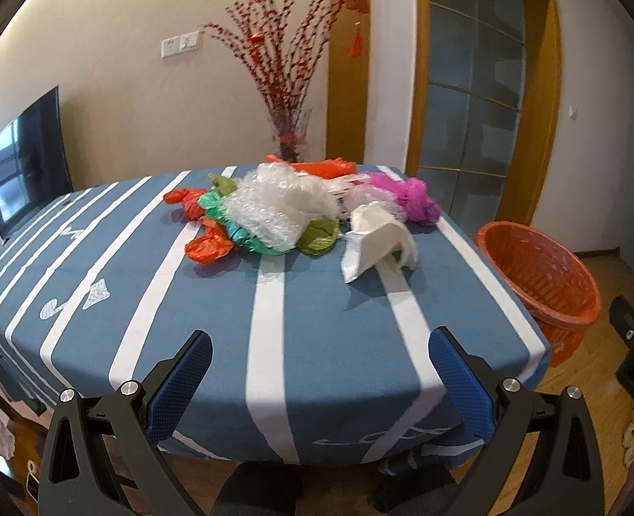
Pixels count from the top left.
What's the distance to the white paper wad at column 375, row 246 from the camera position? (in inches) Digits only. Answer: 9.4
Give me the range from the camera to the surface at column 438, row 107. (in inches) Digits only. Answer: 46.0
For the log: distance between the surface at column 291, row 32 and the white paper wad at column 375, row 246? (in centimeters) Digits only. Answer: 94.3
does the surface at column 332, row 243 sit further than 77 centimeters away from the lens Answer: no
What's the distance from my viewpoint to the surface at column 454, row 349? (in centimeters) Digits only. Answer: 8.7
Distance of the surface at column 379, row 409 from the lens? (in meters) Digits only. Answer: 0.178
